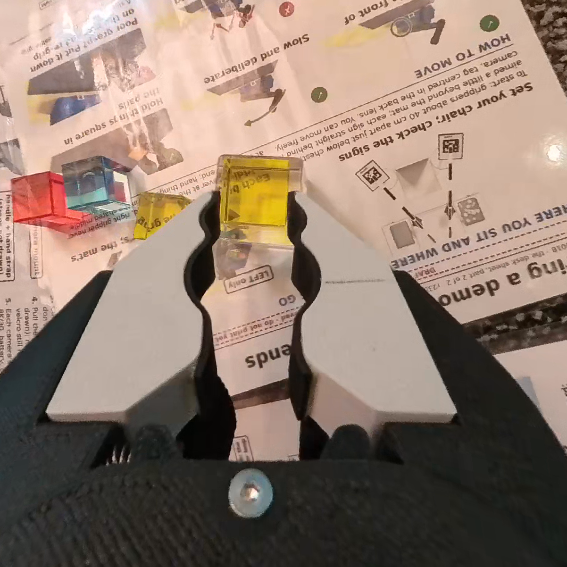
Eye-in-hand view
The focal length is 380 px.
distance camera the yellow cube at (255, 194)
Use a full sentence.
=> Measured from the camera, the yellow cube at (255, 194) is 13.9 cm away.
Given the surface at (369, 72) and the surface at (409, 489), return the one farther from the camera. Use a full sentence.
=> As for the surface at (369, 72) and the surface at (409, 489), the farther away is the surface at (369, 72).
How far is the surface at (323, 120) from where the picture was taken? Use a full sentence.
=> The distance between the camera and the surface at (323, 120) comes out to 19.2 cm.
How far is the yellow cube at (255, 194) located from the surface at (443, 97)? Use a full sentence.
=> The yellow cube at (255, 194) and the surface at (443, 97) sit about 11.8 cm from each other.
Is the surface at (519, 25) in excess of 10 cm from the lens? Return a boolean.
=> True
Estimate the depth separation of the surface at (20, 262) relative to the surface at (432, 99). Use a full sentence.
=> Depth-wise, the surface at (20, 262) exceeds the surface at (432, 99) by 3.1 cm.
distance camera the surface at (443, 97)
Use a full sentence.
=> Seen from the camera, the surface at (443, 97) lies at a depth of 18.5 cm.
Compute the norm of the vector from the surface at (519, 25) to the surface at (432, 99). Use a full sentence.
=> The estimated distance from the surface at (432, 99) to the surface at (519, 25) is 5.3 cm.
